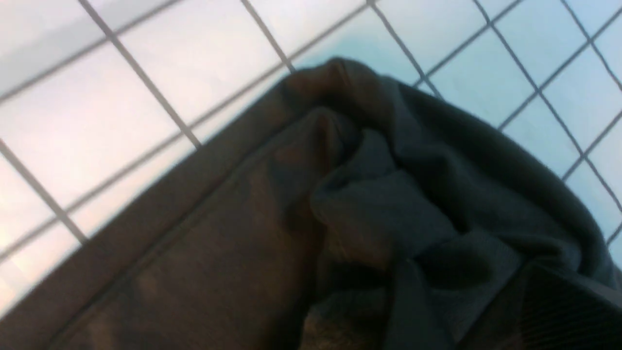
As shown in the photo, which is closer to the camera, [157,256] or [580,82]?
[157,256]

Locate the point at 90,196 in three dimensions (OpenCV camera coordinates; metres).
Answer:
(-0.070, 0.005, 0.139)

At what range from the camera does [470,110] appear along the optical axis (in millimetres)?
191

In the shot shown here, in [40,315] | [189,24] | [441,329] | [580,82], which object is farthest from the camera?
[580,82]

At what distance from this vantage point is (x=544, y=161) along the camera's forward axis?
0.20 meters

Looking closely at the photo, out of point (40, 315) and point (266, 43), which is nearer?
point (40, 315)

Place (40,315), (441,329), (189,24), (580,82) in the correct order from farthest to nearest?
1. (580,82)
2. (189,24)
3. (40,315)
4. (441,329)

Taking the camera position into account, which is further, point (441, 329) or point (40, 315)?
point (40, 315)

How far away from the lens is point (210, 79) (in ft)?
0.51

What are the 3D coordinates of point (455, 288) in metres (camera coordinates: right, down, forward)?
(0.043, 0.032, 0.132)

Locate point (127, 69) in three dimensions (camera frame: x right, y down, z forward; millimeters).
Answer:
(-61, -37, 146)

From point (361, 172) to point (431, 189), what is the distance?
25 mm

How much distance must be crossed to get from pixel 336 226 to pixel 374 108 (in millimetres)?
47

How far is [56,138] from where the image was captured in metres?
0.14

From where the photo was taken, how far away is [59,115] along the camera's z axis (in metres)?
0.14

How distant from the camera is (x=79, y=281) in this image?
0.444 feet

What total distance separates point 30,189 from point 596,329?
152 mm

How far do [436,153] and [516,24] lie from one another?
3.79 inches

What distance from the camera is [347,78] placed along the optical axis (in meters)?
0.16

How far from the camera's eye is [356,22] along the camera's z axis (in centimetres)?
17.8

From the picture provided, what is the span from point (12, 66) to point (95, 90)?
24mm

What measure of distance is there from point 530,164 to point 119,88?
14.0 cm

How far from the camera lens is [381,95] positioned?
15.7 cm
